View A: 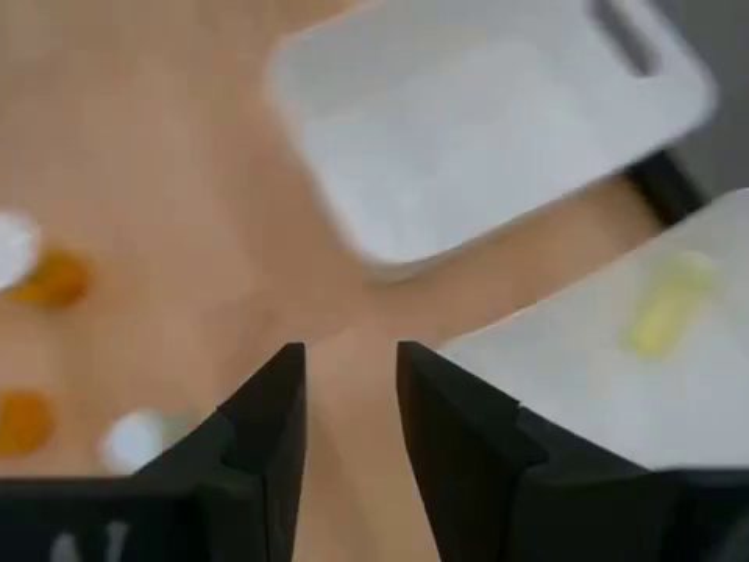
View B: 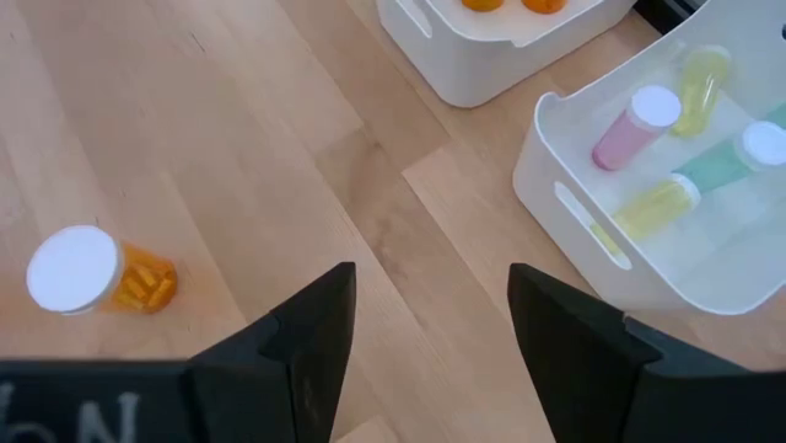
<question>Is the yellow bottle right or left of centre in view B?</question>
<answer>Right</answer>
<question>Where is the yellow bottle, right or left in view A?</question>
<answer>Right</answer>
